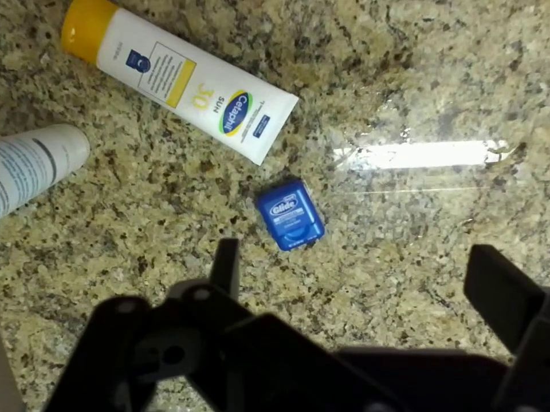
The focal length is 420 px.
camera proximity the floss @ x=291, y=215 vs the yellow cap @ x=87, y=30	the yellow cap
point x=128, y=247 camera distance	37.3 cm
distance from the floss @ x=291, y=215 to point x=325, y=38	13.4 cm
